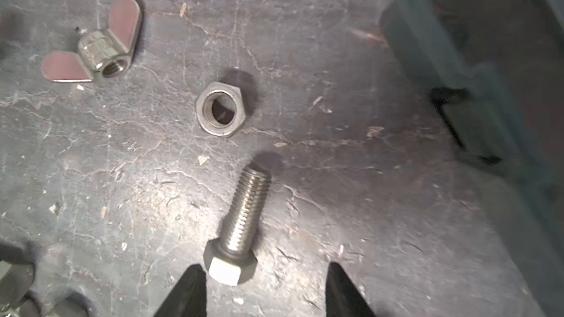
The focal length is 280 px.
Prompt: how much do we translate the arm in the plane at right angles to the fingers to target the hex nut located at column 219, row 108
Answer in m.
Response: left: 0.022, then up: 0.031

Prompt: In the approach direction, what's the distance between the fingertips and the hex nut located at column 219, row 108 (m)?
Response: 0.070

